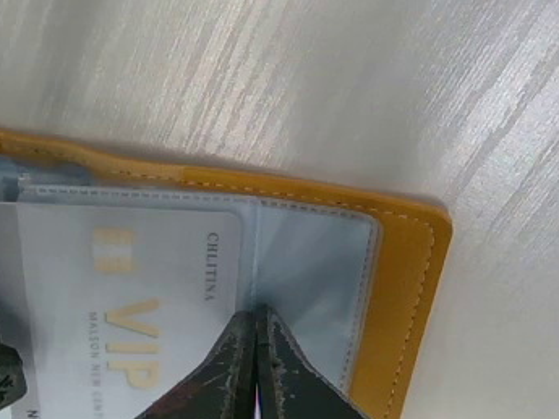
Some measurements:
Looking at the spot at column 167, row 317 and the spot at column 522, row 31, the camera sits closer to the spot at column 522, row 31.
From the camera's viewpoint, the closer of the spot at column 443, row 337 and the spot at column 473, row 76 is the spot at column 473, row 76.
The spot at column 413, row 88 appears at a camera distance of 5 in.
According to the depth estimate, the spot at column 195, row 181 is 5 in from the camera.
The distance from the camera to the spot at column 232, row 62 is 5 in.
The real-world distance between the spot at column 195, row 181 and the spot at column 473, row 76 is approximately 2 in.
